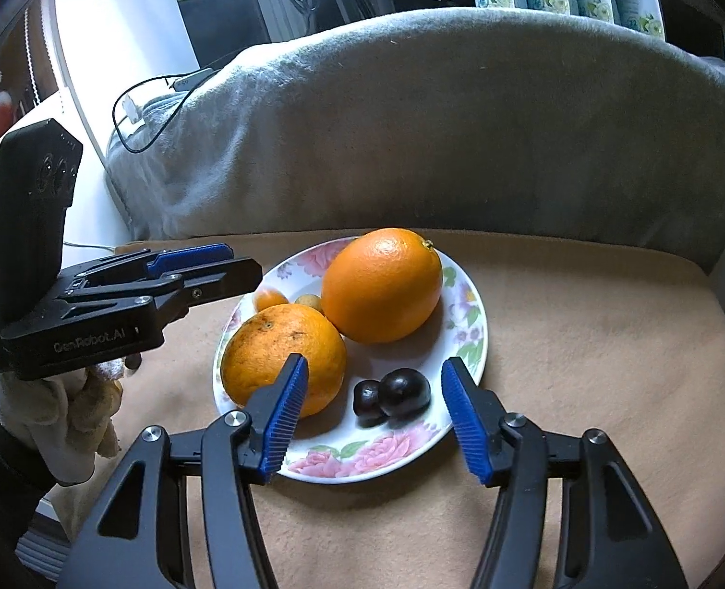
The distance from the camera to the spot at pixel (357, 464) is 12.4 centimeters.
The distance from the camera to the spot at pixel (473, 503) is 11.5 centimeters.
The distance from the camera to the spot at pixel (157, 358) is 24.7 centimeters.
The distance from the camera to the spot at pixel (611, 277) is 16.3 centimeters.
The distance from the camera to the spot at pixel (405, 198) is 21.7 centimeters.
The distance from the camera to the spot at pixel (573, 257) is 18.2 centimeters.
